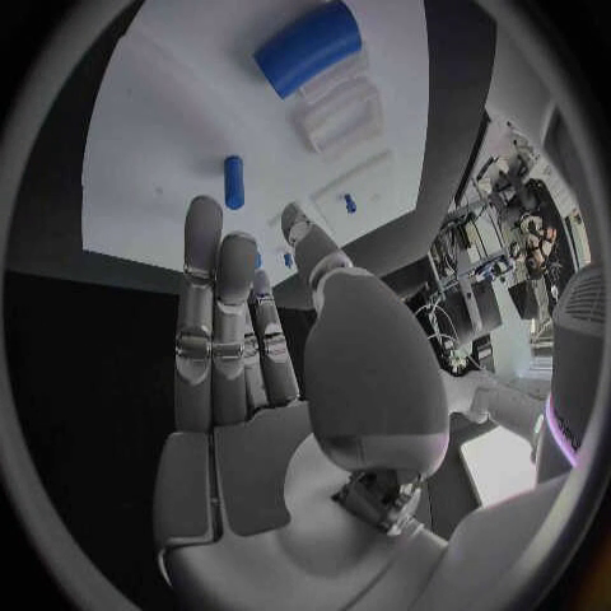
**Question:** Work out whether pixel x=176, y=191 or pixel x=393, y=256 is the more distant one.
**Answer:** Pixel x=393, y=256

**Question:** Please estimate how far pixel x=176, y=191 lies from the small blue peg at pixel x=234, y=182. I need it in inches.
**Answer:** Approx. 2.8 in

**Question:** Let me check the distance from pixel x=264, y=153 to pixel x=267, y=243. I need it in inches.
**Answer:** Approx. 5.4 in

